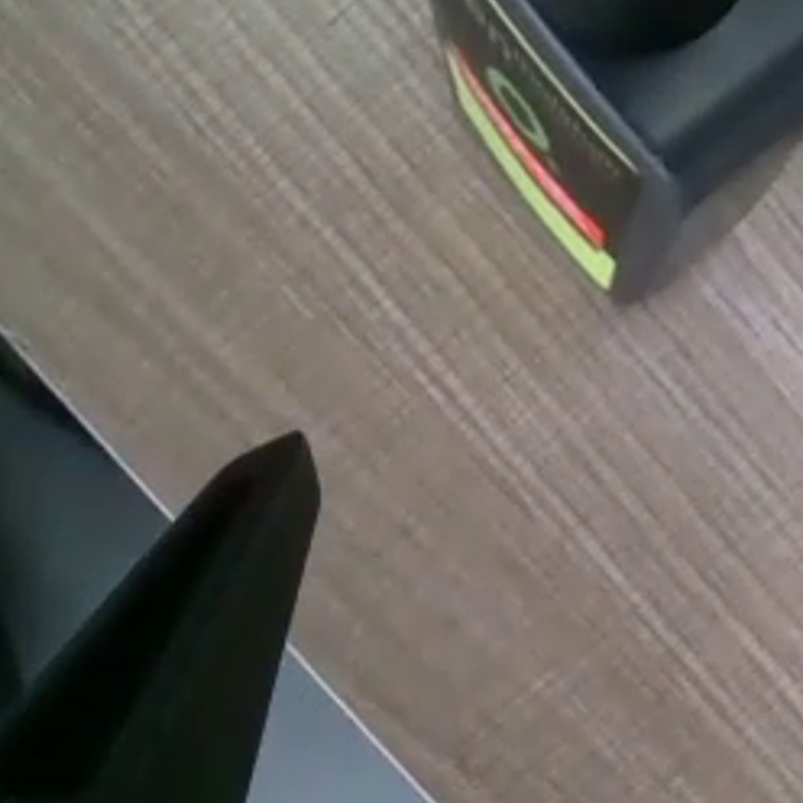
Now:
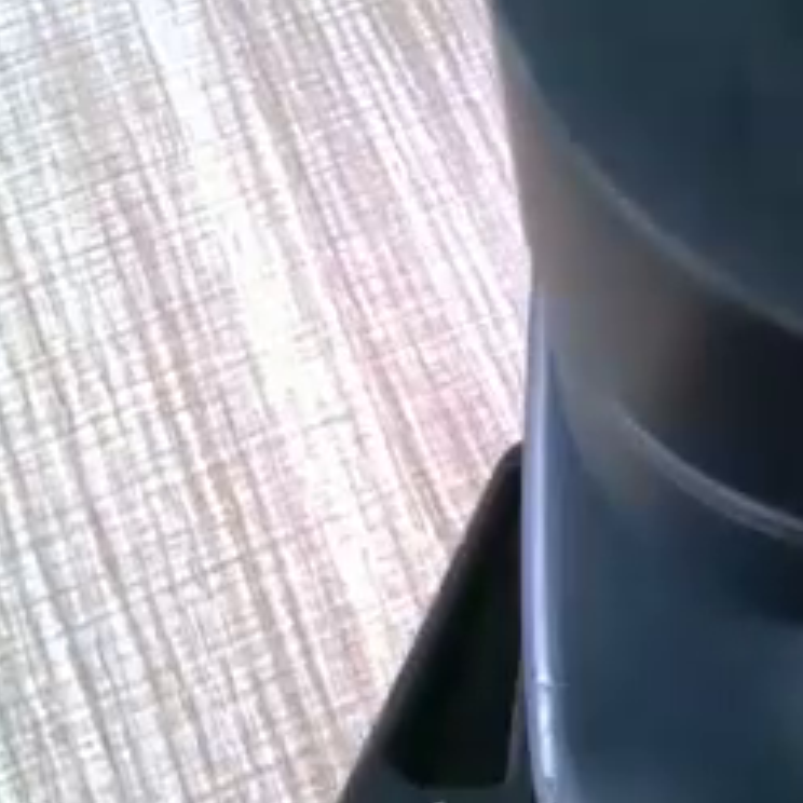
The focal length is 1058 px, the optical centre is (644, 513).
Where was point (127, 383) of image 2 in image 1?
out of view
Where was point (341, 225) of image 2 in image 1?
out of view
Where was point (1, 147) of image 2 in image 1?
out of view
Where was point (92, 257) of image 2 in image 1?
out of view
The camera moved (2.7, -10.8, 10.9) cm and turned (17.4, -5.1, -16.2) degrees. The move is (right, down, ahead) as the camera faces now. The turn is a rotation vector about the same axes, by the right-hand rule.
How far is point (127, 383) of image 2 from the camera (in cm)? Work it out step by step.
Match in image 1: out of view, so can't triangulate
Estimated depth ≈ 17.0 cm
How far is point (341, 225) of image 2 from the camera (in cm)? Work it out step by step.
Match in image 1: out of view, so can't triangulate
Estimated depth ≈ 17.9 cm
